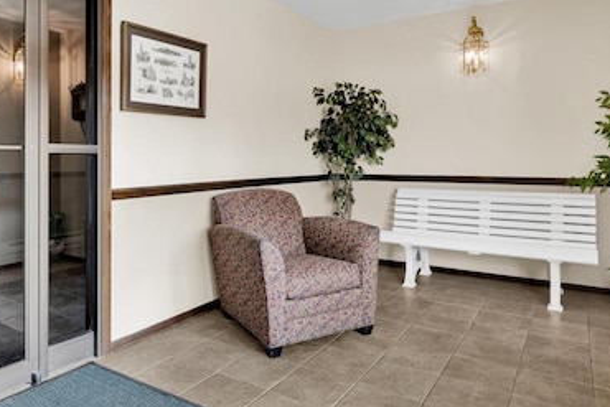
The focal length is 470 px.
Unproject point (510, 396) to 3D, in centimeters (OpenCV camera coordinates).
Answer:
(93, 88, 246)

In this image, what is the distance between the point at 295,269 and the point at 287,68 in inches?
82.2

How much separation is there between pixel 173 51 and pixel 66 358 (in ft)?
6.24

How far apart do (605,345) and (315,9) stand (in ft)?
10.7

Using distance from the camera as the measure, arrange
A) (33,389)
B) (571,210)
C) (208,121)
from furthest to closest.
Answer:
(571,210)
(208,121)
(33,389)

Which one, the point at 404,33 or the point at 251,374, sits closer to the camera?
the point at 251,374

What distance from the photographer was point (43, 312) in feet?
7.38

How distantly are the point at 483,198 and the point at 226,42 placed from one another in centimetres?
256

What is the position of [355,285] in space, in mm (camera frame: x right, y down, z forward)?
(279, 485, 2989)

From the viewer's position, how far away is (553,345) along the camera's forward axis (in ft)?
10.3

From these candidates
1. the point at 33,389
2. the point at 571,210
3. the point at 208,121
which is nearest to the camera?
the point at 33,389

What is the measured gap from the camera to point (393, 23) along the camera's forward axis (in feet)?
15.4

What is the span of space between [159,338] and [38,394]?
81 centimetres

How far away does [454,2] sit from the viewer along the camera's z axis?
13.7 ft

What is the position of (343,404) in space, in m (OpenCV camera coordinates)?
(0.15, 0.90, 2.28)

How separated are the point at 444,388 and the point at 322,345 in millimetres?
710

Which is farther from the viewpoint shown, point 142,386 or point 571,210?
point 571,210

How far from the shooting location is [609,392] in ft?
8.40

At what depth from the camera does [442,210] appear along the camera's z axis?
4.47 metres

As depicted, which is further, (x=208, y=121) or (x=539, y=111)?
(x=539, y=111)

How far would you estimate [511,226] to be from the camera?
4193 millimetres

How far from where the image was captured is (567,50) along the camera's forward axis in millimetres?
4065

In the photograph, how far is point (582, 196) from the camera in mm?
4034
